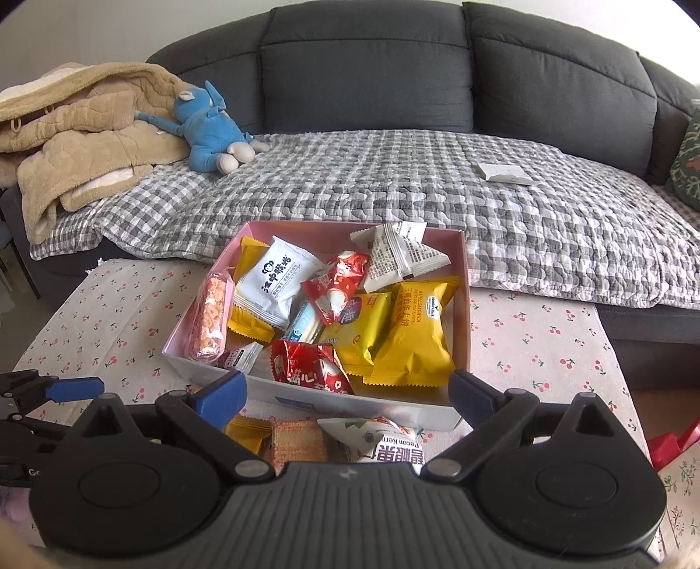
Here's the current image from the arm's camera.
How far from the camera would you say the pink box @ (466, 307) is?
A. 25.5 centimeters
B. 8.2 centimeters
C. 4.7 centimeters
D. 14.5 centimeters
A

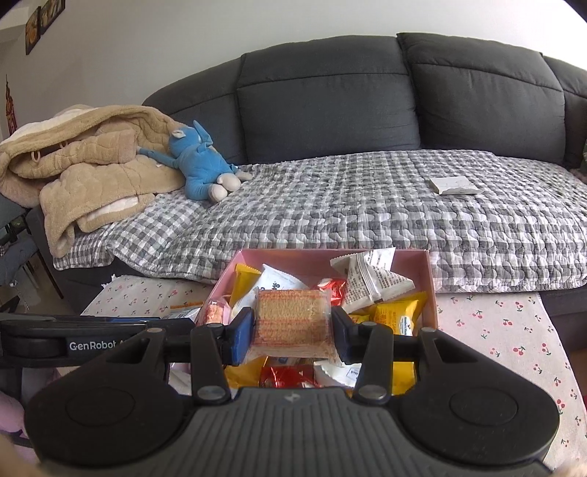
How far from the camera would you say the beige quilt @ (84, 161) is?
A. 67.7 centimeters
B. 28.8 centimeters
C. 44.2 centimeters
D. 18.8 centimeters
A

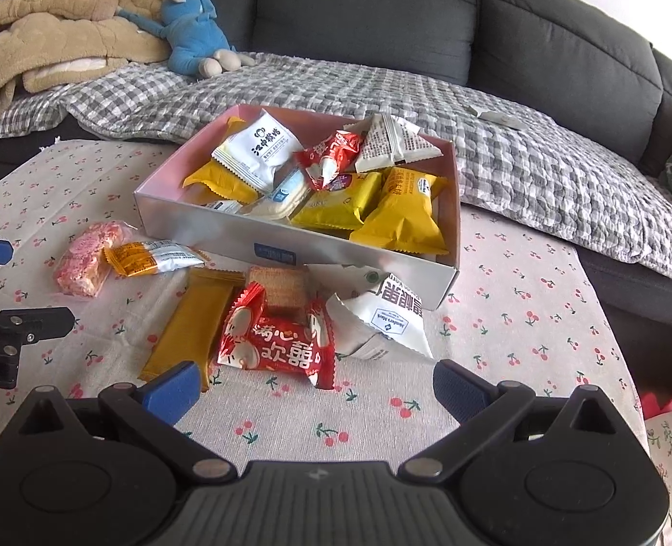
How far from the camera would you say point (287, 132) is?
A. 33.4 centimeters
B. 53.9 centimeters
A

